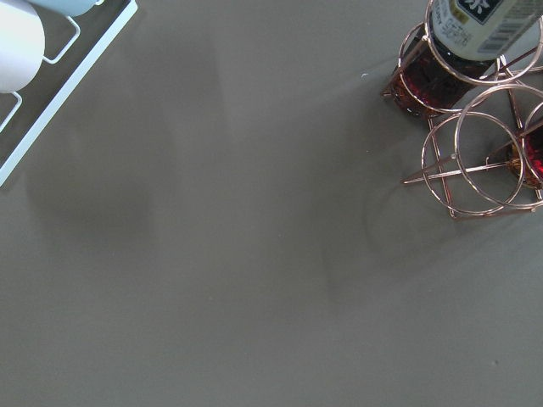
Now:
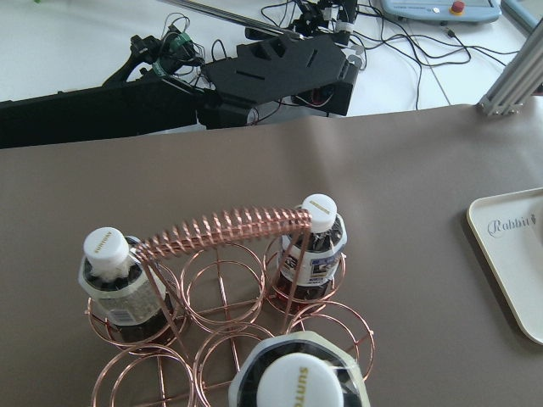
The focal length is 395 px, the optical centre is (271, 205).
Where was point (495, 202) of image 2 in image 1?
out of view
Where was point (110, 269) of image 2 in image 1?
out of view
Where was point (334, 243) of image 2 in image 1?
out of view
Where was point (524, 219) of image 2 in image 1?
out of view
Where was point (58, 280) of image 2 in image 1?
[292, 37]
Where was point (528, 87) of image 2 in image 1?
out of view
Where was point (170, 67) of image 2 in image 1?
out of view
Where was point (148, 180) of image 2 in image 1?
out of view
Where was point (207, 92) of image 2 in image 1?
out of view
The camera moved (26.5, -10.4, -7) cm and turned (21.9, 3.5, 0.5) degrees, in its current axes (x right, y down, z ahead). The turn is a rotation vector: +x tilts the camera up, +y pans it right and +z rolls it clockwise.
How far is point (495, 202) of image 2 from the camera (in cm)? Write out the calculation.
In image 1: out of view, so can't triangulate
Depth ≈ 60.4 cm
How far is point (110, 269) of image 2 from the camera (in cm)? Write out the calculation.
In image 1: out of view, so can't triangulate
Depth ≈ 31.2 cm
